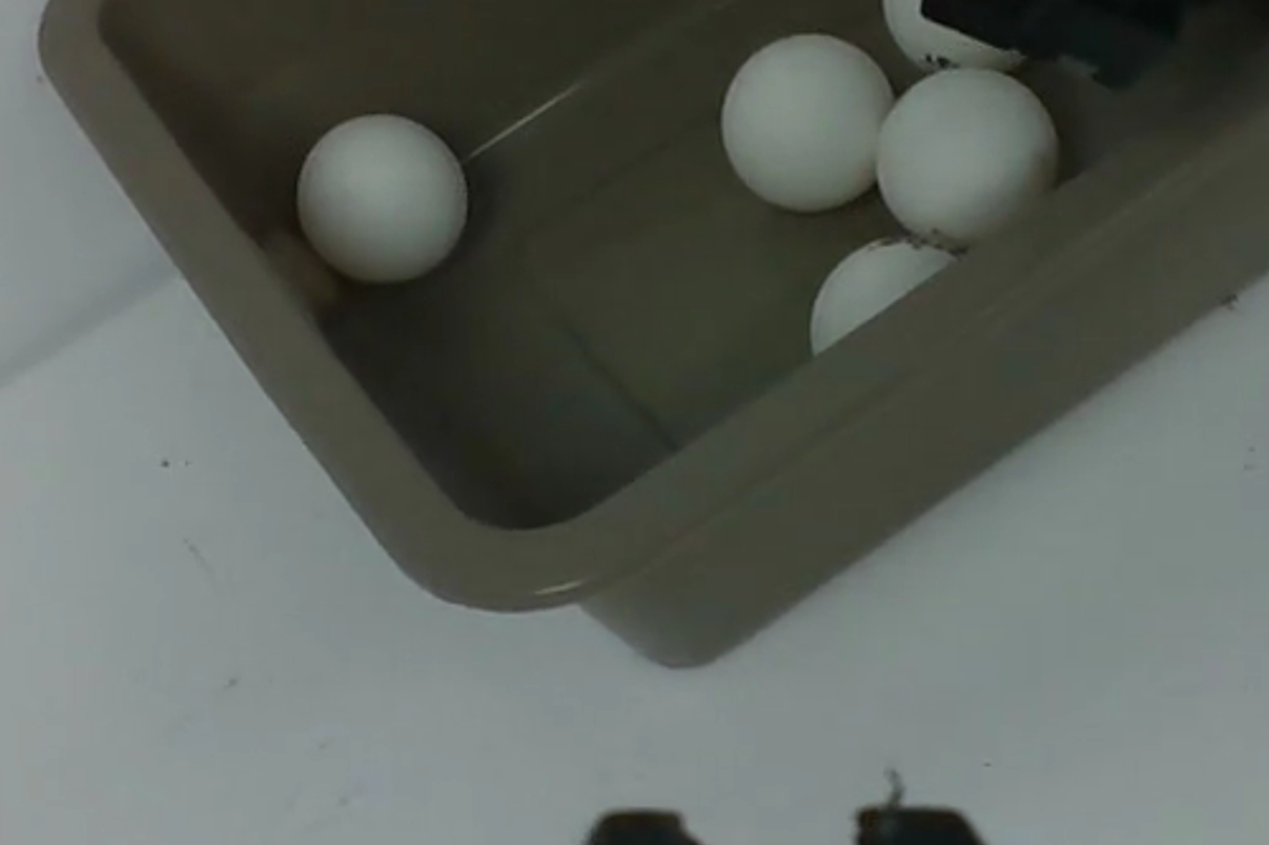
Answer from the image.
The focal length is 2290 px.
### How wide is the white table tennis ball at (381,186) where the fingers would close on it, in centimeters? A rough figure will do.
About 4 cm

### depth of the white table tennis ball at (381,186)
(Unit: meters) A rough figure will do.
About 0.53 m

